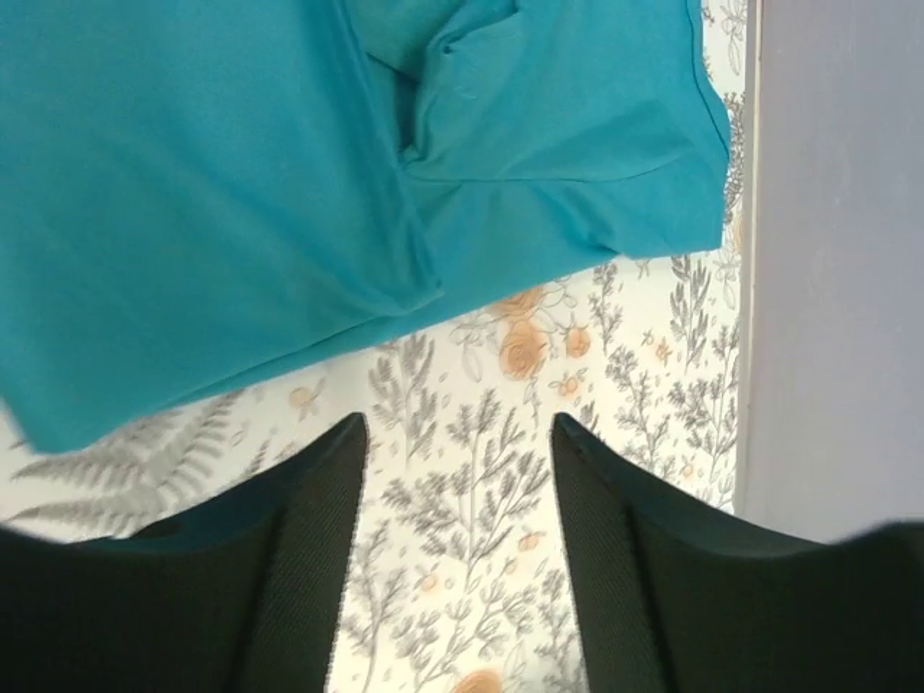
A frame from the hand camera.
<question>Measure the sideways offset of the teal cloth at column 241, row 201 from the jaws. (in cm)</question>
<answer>I need to move sideways to line up with the teal cloth at column 241, row 201, and the move is 9.1 centimeters to the left.</answer>
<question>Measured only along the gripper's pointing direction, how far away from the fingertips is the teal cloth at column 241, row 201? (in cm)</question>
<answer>The remaining forward travel before the fingers are even with the teal cloth at column 241, row 201 is 11.8 centimeters.</answer>
